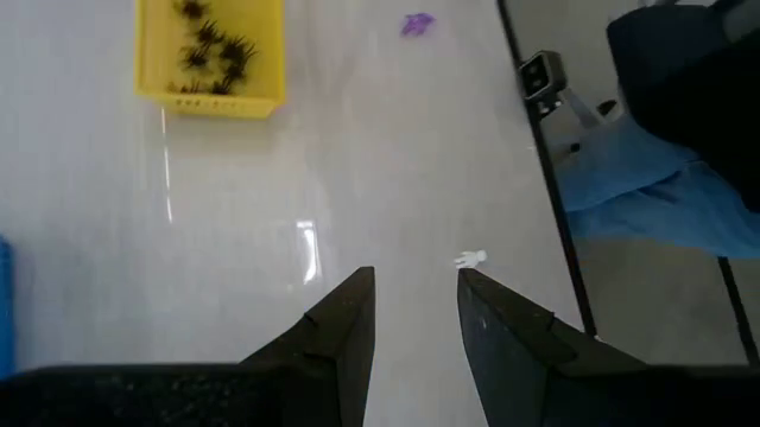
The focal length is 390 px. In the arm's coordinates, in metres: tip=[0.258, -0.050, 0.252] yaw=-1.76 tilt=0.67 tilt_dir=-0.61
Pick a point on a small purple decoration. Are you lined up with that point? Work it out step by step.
Small purple decoration: pixel (420, 19)
Spot straight below the gripper: (309, 307)
Offset right in the picture ≈ 0.113 m
Offset up in the picture ≈ 0.331 m
Picture right, in the arm's axes = (cos(yaw), sin(yaw)) = (cos(-1.76), sin(-1.76)) = (-0.188, -0.982)
Picture up, in the arm's axes = (-sin(yaw), cos(yaw)) = (0.982, -0.188)
Move = offset right * picture right + offset up * picture up = 0.113 * (-0.188, -0.982) + 0.331 * (0.982, -0.188) = (0.304, -0.173) m
Target = tip + move = (0.258, -0.050) + (0.304, -0.173) = (0.562, -0.223) m
Distance to move = sqrt(0.304^2 + (-0.173)^2) = 0.350 m
Lined up (within 0.02 m)? 0.350 >= 0.02, so no
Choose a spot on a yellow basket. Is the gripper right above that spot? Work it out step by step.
Yellow basket: pixel (246, 18)
Spot straight below the gripper: (309, 307)
Offset right in the picture ≈ -0.078 m
Offset up in the picture ≈ 0.280 m
Picture right, in the arm's axes = (cos(yaw), sin(yaw)) = (cos(-1.76), sin(-1.76)) = (-0.188, -0.982)
Picture up, in the arm's axes = (-sin(yaw), cos(yaw)) = (0.982, -0.188)
Move = offset right * picture right + offset up * picture up = -0.078 * (-0.188, -0.982) + 0.280 * (0.982, -0.188) = (0.290, 0.024) m
Target = tip + move = (0.258, -0.050) + (0.290, 0.024) = (0.548, -0.026) m
Distance to move = sqrt(0.290^2 + 0.024^2) = 0.291 m
Lined up (within 0.02 m)? 0.291 >= 0.02, so no
